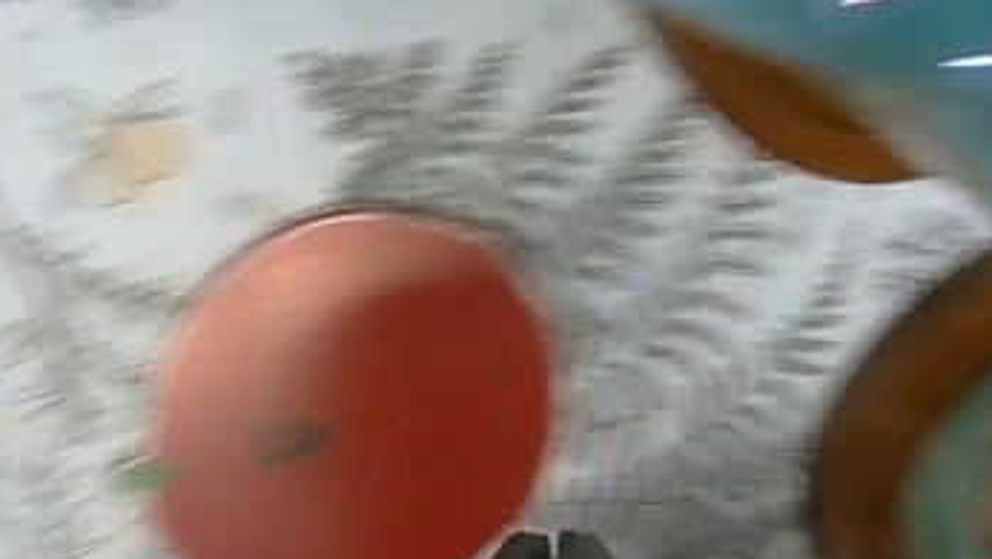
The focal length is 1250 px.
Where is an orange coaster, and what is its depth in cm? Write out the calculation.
Pixel: (348, 431)
Edges: (161, 411), (549, 411)
Size in the image = 549 - 161 = 388 px
True size ≈ 7.2 cm
Depth = focal length × true size / size in the image = 1250 × 7.2 / 388 = 23.2 cm
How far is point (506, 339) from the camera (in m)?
0.23
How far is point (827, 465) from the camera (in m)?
0.27
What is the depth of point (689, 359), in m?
0.24
